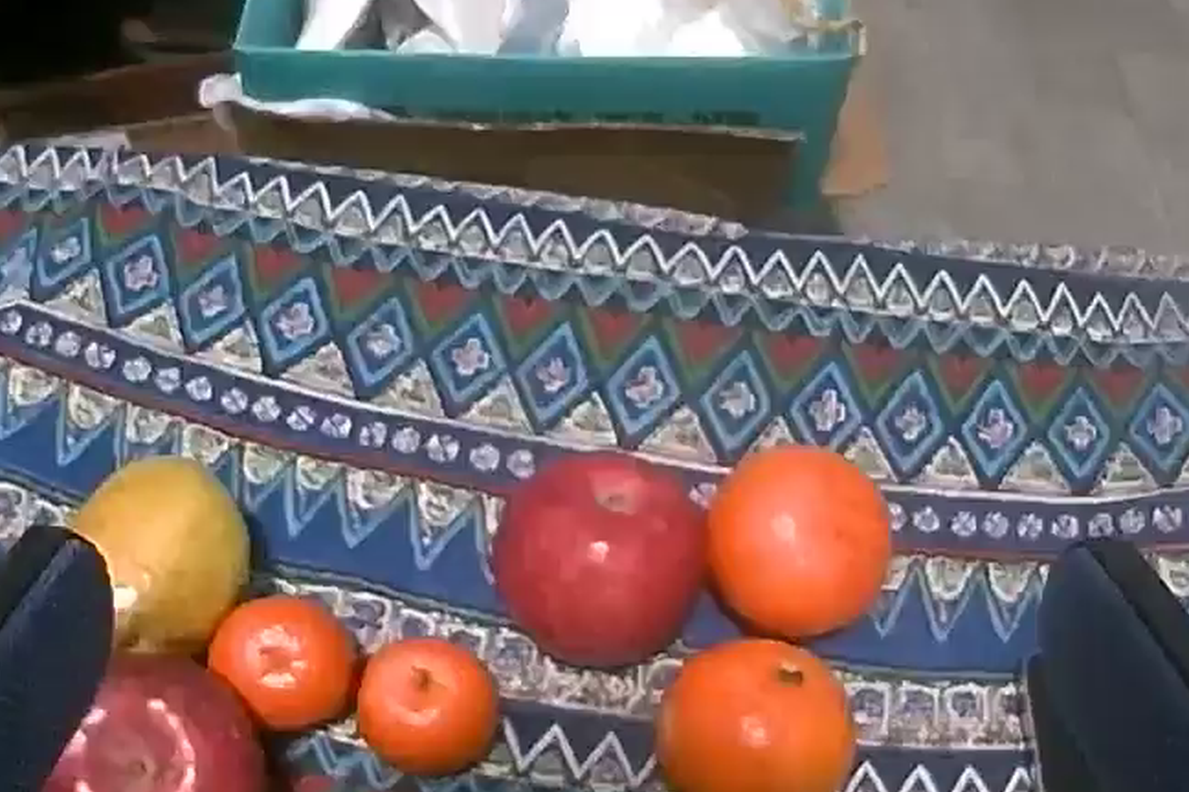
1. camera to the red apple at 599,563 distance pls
34.1 centimeters
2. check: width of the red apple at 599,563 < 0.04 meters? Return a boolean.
false
